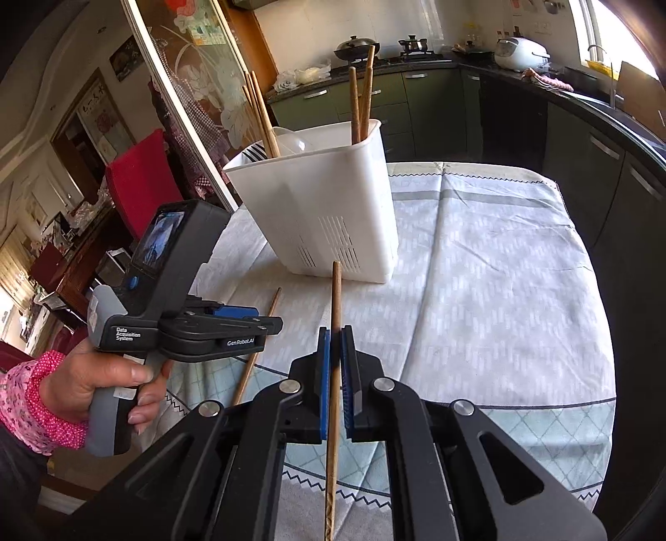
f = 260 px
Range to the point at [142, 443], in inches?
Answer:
8.3 in
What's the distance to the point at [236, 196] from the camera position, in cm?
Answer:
103.7 cm
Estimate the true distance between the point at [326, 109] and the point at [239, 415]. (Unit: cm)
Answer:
177.3 cm
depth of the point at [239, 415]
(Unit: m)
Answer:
0.068 m
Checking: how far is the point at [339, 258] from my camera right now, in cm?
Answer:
26.4 cm
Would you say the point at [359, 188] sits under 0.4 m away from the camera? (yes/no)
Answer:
yes
